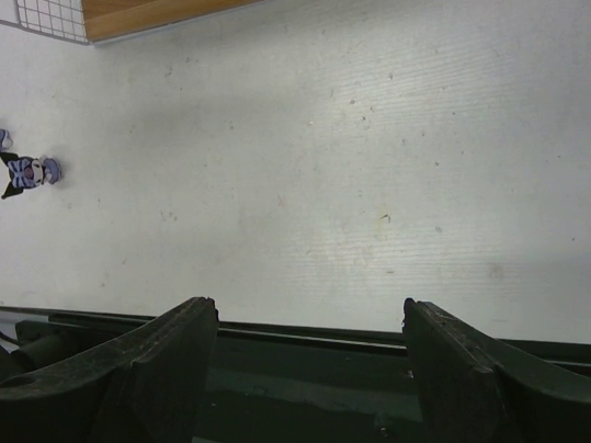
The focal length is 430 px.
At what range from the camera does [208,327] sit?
0.446 feet

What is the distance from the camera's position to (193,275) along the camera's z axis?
47.4cm

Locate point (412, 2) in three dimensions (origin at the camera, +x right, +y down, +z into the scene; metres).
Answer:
(0.091, -0.170, 0.331)

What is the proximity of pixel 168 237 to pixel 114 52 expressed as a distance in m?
0.206

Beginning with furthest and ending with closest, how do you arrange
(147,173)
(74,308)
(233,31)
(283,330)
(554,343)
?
(74,308) → (147,173) → (283,330) → (233,31) → (554,343)

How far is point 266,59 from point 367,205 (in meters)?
0.160

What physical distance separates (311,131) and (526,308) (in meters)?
0.231

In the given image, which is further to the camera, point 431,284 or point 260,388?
point 260,388

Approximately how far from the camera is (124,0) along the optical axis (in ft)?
1.417

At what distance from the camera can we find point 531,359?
0.083 m

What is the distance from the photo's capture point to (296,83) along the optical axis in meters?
0.383

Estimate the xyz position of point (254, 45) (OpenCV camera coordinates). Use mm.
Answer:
(-37, -160, 394)

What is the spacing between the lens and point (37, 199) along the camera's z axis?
22.10 inches

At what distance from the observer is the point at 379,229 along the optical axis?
0.373 metres

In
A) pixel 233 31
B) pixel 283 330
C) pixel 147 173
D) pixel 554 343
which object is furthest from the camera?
pixel 147 173

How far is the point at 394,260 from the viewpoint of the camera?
373 millimetres

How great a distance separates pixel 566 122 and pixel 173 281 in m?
0.404

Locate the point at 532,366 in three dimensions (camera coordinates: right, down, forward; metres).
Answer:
(0.044, 0.027, 0.078)

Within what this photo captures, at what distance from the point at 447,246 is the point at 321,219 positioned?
113 mm

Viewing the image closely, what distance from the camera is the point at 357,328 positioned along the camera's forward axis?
40.0 centimetres

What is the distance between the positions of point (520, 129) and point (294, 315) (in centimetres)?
25.9

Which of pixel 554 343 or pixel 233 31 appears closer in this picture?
pixel 554 343
